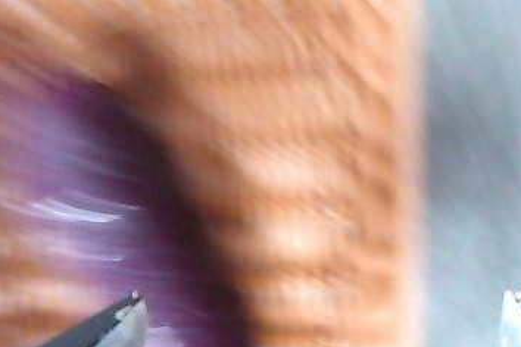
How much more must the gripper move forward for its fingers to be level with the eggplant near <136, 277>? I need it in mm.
47mm
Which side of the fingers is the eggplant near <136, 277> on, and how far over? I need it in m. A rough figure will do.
left: 0.06m
